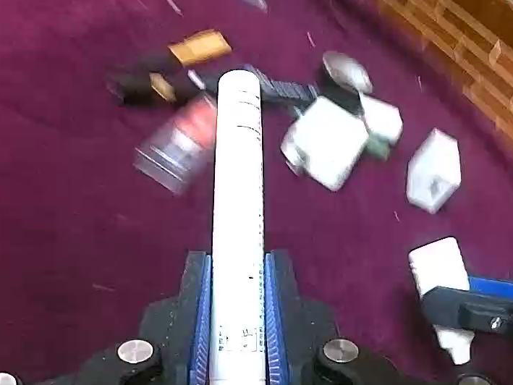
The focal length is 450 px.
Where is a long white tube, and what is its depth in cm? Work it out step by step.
Pixel: (236, 250)
Edge pixels: (212, 302), (263, 302)
Size in the image = 263 − 212 = 51 px
Actual size ≈ 1.2 cm
Distance = focal length × actual size / size in the image = 450 × 1.2 / 51 = 10.6 cm
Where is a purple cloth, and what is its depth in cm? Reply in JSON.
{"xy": [47, 244], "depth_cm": 21.6}
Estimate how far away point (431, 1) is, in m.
1.029
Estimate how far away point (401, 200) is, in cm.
33.3
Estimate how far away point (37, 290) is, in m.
0.196
